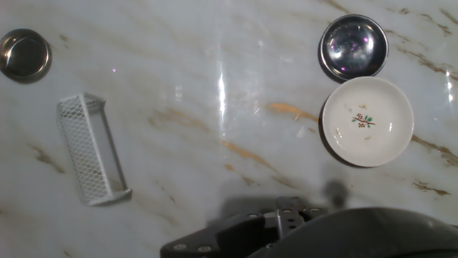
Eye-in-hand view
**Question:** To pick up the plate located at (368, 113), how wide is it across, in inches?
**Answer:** Somewhere near 4 inches.

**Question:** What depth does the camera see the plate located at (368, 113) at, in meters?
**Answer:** Close to 0.38 meters.

